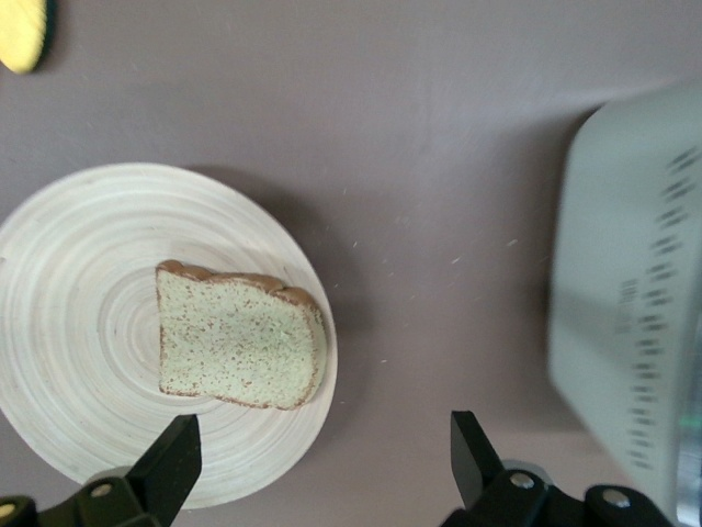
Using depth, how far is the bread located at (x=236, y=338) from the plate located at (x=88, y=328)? Approximately 5.6in
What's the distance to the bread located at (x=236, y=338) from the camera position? Approximately 14.0in
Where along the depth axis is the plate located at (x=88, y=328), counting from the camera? Approximately 14.9in
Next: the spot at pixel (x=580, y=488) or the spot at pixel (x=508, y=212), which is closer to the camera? The spot at pixel (x=508, y=212)
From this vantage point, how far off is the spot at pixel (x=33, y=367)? Approximately 14.9in
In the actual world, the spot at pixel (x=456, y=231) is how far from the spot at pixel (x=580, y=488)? Approximately 10.9in
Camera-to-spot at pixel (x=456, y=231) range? Approximately 13.8in
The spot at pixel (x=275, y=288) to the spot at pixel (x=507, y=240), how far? Approximately 7.6in
